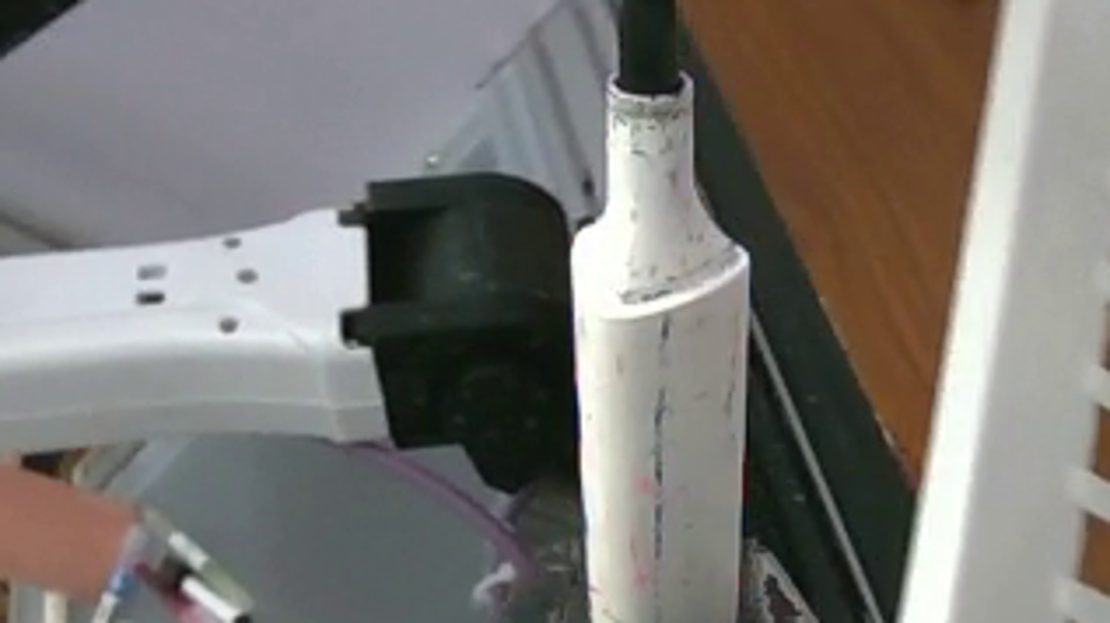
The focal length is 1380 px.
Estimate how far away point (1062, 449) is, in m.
0.260
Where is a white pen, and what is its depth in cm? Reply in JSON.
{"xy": [663, 285], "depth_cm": 9.2}
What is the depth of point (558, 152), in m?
0.672
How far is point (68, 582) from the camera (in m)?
0.809
